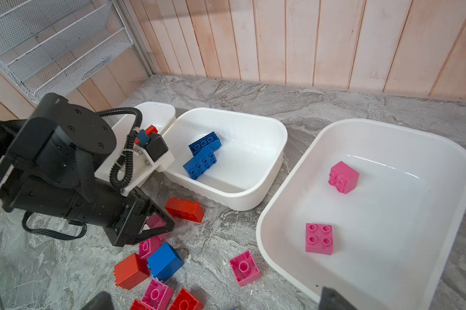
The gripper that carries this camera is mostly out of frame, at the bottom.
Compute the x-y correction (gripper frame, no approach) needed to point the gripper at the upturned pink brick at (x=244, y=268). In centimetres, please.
right 4.7; down 14.3

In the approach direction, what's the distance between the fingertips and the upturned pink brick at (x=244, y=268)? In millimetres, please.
146

